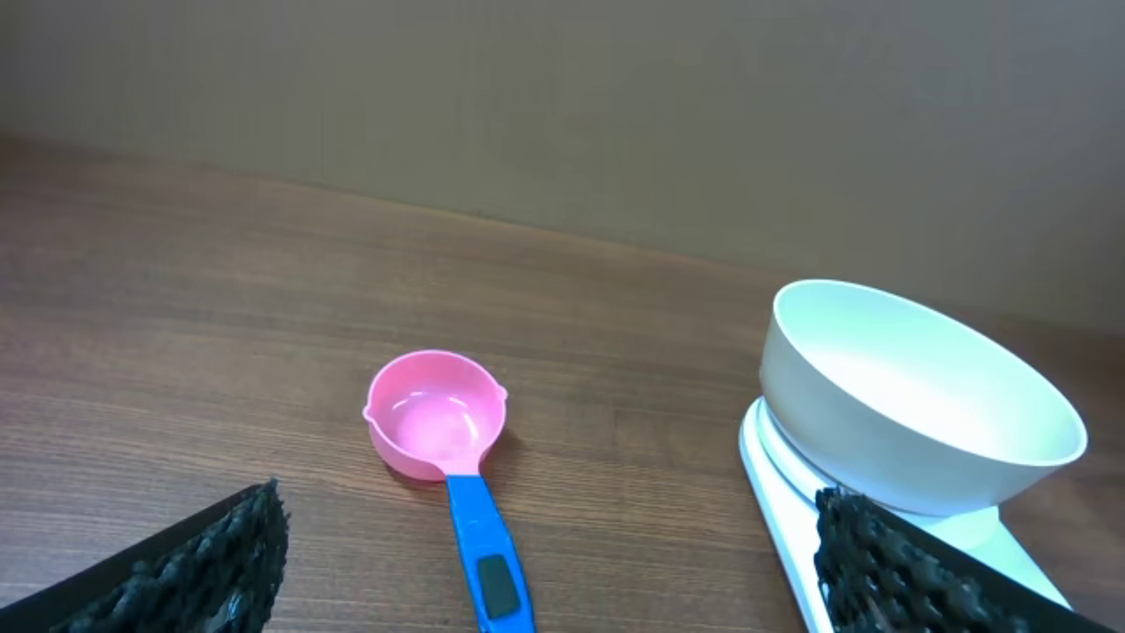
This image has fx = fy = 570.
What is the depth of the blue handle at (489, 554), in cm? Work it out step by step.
Physical span ≈ 2.4 cm
Opposite edges: (462, 562), (514, 547)
Span in pixels = √((514 − 462)² + (562 − 547)²) = 54 px
Distance from the camera = focal length × physical span / span in pixels = 570 × 2.4 / 54 = 25.3 cm
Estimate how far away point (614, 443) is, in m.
0.36
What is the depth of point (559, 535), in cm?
29.8
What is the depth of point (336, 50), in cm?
52.9
